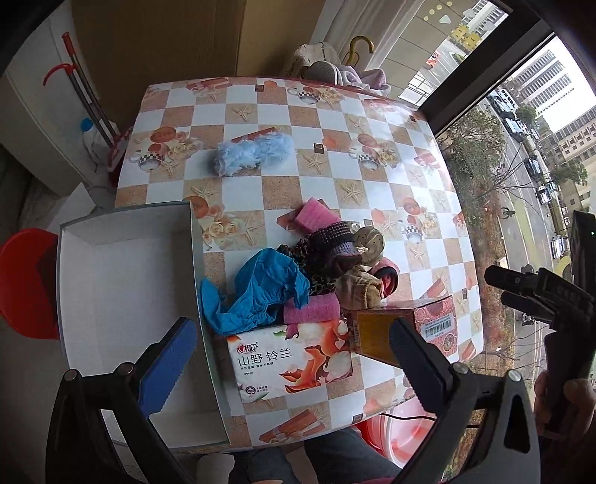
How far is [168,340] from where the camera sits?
0.083 meters

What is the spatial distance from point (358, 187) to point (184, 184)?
0.305 m

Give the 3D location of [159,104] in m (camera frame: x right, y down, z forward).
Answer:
(-0.284, -0.320, 0.351)

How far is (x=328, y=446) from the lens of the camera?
33.5cm

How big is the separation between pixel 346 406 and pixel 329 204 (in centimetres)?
34.0

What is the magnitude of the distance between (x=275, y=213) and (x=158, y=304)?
9.07 inches

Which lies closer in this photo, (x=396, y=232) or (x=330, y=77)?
(x=396, y=232)

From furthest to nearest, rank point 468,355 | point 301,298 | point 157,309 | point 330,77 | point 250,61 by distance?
1. point 250,61
2. point 330,77
3. point 468,355
4. point 157,309
5. point 301,298

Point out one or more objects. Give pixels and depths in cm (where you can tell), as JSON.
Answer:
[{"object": "flowered tissue box", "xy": [291, 357], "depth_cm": 25.5}, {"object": "fluffy light-blue roll", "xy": [253, 153], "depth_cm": 32.6}, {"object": "empty white box", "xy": [127, 298], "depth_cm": 28.3}, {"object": "red stool", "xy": [26, 283]}, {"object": "red patterned carton", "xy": [438, 325], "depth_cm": 20.6}, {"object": "blue cloth", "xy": [261, 290], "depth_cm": 26.6}]

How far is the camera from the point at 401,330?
0.092m

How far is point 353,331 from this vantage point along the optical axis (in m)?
0.341

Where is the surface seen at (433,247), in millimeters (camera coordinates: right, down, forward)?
(288, -13, 403)

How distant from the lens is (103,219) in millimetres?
224

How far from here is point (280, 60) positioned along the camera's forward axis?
1.988 feet

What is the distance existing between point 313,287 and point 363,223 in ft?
0.513

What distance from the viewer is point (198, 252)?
26.5 cm

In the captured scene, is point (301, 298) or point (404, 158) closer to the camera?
point (301, 298)

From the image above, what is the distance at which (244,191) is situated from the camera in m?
0.354
